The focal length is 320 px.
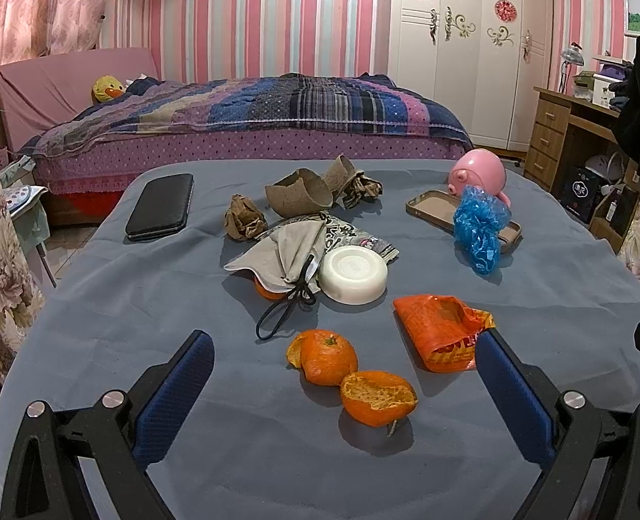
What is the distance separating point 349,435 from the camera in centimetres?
17.0

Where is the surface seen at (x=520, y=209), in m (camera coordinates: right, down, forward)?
(0.301, -0.074, 0.409)

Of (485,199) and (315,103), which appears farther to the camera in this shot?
(315,103)

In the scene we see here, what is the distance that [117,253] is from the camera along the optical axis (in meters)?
0.316

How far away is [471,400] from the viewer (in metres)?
0.181

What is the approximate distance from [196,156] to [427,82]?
196.3 cm

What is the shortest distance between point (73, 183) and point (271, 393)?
61.13 inches

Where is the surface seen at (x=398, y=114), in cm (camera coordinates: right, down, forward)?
(28.7, -54.1, 107.5)

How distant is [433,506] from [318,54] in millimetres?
3169

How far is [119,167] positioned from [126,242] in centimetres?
107.8

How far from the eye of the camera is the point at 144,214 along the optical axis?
0.360m

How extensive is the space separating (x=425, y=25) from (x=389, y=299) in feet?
8.404

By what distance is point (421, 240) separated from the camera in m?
0.343

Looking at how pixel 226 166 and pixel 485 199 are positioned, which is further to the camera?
pixel 226 166

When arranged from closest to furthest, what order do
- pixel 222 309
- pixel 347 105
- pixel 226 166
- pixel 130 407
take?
pixel 130 407 < pixel 222 309 < pixel 226 166 < pixel 347 105

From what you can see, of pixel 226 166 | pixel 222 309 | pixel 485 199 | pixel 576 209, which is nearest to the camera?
pixel 222 309

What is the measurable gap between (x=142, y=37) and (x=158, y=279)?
339.5cm

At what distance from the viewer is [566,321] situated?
0.228m

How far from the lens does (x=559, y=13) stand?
1.575m

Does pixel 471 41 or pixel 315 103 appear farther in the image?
pixel 471 41

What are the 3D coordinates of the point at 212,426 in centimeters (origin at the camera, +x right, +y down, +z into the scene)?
(-6.8, 10.3, 17.1)

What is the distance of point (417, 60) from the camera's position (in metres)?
2.054

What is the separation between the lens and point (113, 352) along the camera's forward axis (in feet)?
0.683
